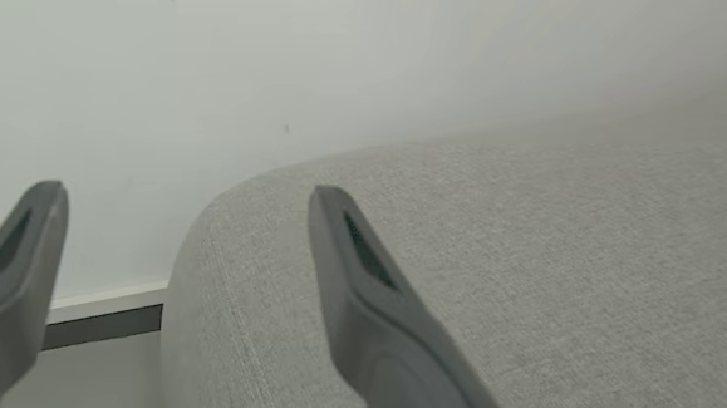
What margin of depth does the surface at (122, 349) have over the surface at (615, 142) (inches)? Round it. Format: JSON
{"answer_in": 12}
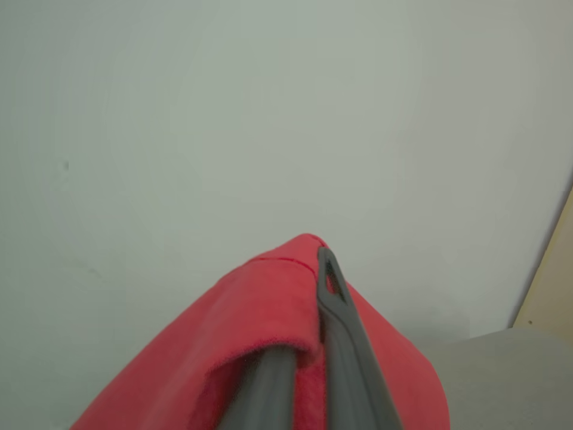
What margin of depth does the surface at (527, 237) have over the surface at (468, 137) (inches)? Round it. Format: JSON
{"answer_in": 7}
